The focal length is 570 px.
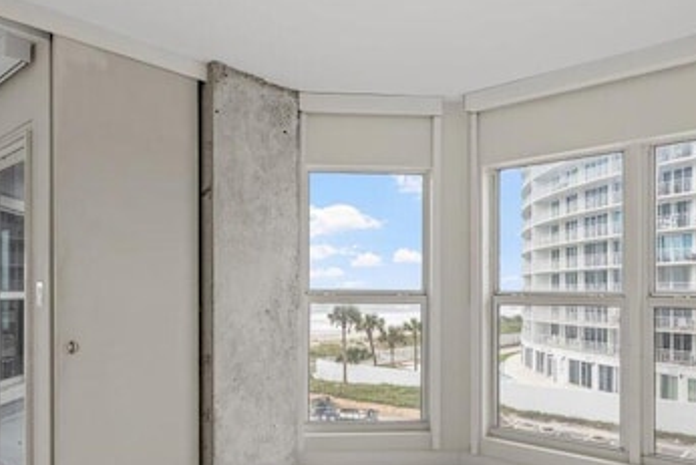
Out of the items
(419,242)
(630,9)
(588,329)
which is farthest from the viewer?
(419,242)

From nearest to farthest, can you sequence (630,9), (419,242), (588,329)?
(630,9) < (588,329) < (419,242)

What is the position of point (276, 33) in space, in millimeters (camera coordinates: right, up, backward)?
(-375, 1045, -3257)

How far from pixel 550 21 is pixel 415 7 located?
2.37 ft

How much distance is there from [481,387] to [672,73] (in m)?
2.29

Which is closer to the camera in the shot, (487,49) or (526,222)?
(487,49)

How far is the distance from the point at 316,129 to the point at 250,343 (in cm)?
159

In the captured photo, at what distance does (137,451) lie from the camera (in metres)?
3.15

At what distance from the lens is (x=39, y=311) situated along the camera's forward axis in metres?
3.03

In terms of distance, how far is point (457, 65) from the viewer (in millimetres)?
3628

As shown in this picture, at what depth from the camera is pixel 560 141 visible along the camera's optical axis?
3749mm

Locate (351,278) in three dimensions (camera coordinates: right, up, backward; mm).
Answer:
(30, -364, -4223)

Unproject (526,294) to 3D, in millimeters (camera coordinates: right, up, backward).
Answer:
(1259, -453, -3927)

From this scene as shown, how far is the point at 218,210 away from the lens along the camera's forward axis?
11.8ft

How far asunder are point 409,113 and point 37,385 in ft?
9.54

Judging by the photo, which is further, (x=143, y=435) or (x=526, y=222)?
(x=526, y=222)

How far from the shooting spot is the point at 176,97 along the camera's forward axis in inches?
142

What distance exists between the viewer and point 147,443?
10.5 feet

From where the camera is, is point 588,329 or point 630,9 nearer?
point 630,9

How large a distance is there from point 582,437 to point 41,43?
390 centimetres

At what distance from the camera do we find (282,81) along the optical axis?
3.98 meters

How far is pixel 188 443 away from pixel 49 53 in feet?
7.48

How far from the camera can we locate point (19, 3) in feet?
9.67
